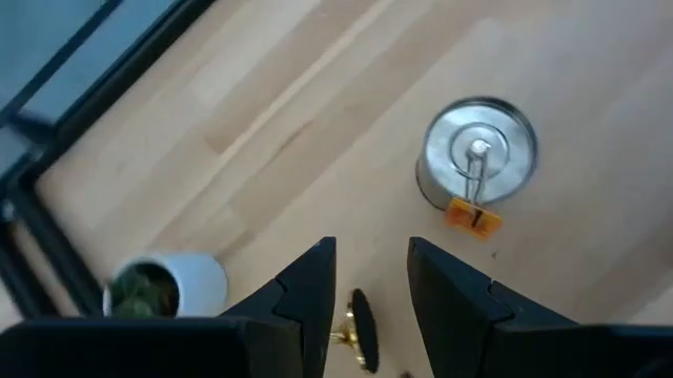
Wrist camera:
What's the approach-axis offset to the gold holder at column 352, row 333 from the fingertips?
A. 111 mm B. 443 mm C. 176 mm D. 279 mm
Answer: A.
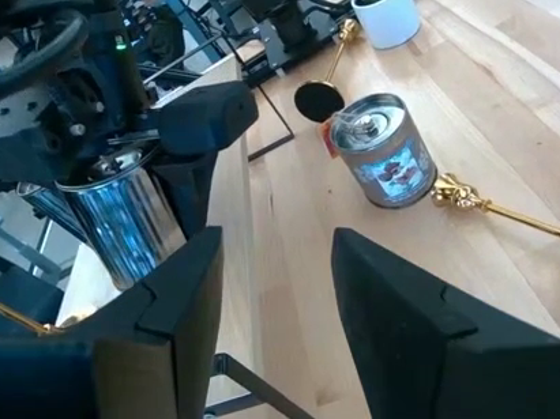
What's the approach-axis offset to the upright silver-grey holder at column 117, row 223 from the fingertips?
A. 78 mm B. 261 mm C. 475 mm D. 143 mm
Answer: D.
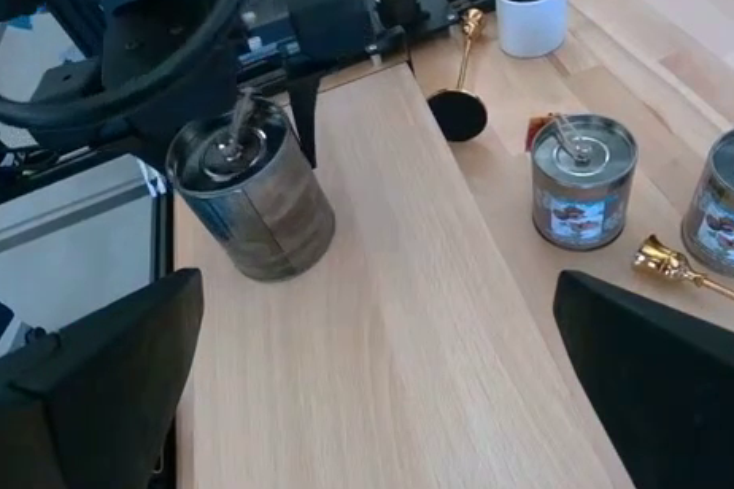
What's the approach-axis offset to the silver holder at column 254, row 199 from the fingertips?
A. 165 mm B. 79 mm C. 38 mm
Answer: A.
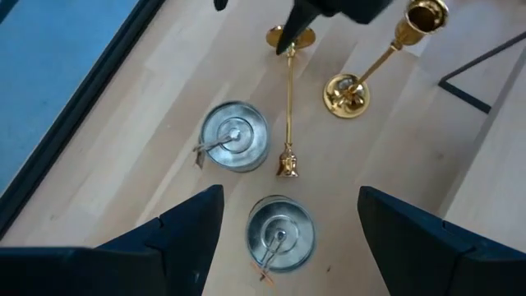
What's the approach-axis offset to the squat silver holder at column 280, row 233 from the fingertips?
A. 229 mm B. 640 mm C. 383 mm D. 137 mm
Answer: D.
